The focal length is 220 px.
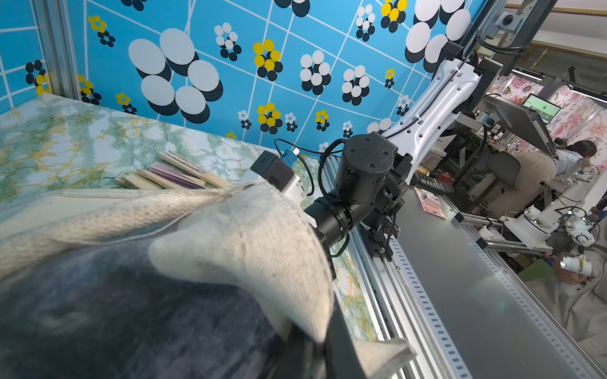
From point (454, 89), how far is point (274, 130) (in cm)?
51.9

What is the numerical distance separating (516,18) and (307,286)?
844 millimetres

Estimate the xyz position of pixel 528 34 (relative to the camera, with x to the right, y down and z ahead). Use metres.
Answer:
(0.549, -0.355, 0.500)

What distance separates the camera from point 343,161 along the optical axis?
0.251 m

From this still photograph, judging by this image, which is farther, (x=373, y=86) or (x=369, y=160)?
(x=373, y=86)

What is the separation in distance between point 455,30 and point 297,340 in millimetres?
868

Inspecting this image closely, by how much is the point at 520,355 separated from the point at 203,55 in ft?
3.225

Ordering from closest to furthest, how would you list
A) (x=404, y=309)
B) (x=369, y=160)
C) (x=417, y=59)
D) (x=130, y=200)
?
1. (x=130, y=200)
2. (x=369, y=160)
3. (x=404, y=309)
4. (x=417, y=59)

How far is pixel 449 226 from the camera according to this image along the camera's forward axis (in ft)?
2.544

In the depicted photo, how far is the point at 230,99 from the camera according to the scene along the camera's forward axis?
650 mm

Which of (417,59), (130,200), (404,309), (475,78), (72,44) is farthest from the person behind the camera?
(417,59)

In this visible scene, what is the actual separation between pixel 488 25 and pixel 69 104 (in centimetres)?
109.4

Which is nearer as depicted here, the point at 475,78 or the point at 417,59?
the point at 475,78

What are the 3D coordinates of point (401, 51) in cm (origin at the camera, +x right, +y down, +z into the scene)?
(29.4, -38.9, 64.0)

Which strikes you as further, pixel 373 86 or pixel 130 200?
pixel 373 86

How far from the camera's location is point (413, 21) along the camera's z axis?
0.594 meters

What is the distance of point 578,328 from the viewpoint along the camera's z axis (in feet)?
2.242

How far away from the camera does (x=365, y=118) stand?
759 mm

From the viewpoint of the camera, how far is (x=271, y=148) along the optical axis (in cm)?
77.1

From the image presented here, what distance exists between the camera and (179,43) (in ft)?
1.798

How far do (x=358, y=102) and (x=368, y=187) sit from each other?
1.799ft

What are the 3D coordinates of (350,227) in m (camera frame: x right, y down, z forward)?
(0.063, 0.046, 0.300)

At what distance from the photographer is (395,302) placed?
464mm
